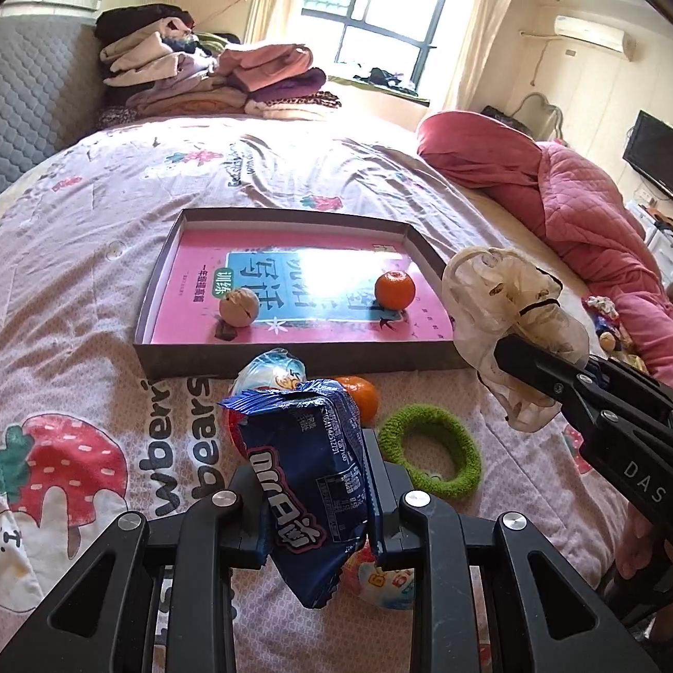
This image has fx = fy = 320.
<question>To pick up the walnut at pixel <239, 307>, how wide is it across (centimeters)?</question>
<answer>3.2 cm</answer>
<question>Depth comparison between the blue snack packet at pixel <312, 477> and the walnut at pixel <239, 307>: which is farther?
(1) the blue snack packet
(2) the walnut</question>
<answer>2</answer>
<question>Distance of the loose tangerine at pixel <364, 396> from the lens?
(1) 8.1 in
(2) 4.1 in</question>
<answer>1</answer>
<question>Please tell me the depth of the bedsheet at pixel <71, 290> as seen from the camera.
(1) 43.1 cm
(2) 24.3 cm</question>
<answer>2</answer>
